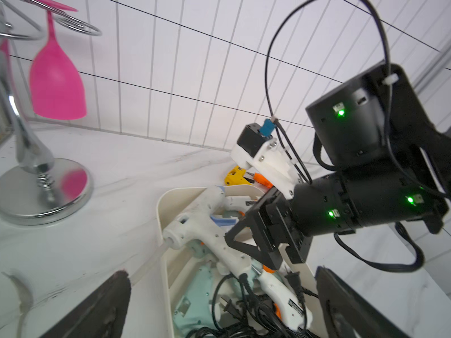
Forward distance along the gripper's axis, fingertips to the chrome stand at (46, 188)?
23.9 centimetres
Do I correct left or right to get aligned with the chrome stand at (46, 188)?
Left
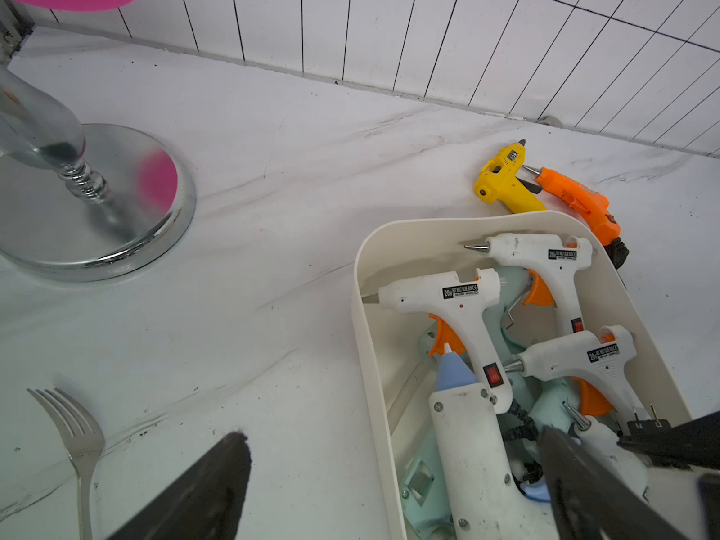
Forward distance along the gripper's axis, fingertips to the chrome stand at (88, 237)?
16.8 centimetres
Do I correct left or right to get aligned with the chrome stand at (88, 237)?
Left
